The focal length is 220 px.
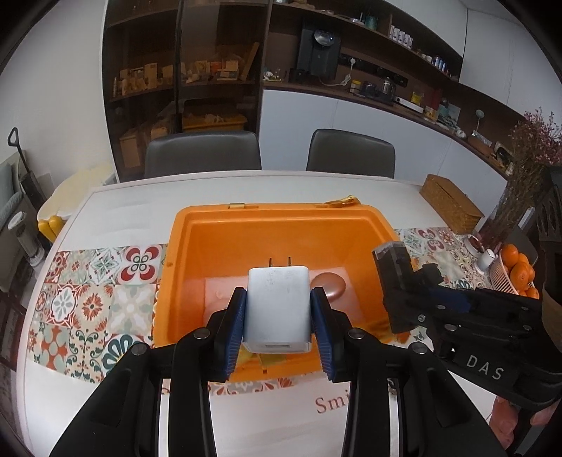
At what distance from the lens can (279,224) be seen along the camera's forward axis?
29.5 centimetres

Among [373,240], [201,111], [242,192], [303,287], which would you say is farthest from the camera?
[201,111]

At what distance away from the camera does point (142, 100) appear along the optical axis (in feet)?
2.857

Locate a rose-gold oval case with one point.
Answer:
[328, 285]

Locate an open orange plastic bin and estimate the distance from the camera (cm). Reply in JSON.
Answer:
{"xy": [197, 225], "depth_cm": 27.0}

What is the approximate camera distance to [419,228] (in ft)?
1.819

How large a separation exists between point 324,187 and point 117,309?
24.32 inches

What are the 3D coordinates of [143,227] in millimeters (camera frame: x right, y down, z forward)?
(-315, -27, 432)

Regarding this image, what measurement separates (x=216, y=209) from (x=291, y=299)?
19.6 cm

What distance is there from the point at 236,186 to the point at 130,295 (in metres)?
0.402

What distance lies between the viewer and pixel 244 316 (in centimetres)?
11.0

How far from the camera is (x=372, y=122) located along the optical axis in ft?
3.443

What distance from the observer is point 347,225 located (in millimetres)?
321

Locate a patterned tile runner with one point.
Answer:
(95,292)

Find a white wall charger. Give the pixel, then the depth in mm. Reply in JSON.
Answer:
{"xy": [278, 309], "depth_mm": 110}

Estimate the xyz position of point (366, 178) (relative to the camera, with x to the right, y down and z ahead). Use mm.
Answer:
(331, -229, 740)

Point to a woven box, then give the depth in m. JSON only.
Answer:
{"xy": [451, 204], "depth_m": 0.570}

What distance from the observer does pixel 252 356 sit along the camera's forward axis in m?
0.146

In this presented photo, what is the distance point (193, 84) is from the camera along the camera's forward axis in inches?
32.32

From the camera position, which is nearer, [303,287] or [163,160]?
[303,287]

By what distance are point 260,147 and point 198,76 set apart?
1.802 feet
